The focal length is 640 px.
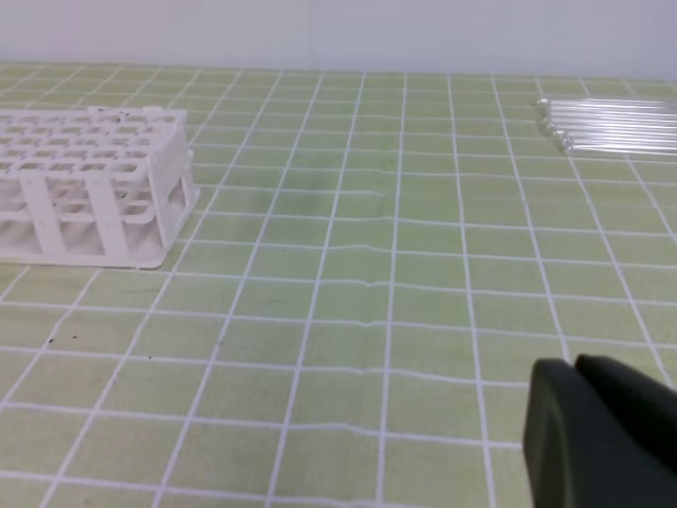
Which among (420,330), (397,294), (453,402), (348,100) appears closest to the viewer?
(453,402)

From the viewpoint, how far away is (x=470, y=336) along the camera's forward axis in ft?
1.188

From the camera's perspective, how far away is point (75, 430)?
311 millimetres

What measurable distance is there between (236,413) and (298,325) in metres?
0.072

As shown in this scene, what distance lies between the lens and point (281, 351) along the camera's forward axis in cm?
35.4

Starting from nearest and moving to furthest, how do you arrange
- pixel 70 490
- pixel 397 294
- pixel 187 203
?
pixel 70 490, pixel 397 294, pixel 187 203

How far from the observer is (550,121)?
2.004 feet

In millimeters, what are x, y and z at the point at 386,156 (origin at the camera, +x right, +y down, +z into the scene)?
(51, -100, 557)

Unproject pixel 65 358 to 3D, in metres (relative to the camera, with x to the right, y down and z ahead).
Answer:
(-0.143, 0.047, 0.353)

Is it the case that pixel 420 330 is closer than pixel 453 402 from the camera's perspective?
No

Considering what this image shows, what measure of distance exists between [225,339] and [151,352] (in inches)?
1.60

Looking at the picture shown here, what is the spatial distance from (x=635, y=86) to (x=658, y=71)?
0.049 m

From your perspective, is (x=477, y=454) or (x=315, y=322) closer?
(x=477, y=454)

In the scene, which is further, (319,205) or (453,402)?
(319,205)

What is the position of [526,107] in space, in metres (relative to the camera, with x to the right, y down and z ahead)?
(0.199, -0.164, 0.648)

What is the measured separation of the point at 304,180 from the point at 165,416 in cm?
25.7

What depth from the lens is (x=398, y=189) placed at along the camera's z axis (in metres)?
0.506

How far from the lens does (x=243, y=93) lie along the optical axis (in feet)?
2.254

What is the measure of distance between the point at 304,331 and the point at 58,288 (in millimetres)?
161

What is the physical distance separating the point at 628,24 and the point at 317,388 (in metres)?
0.591

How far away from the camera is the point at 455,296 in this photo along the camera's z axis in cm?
39.1

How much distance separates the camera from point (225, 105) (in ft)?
2.167

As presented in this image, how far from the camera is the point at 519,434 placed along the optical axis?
30.4 centimetres
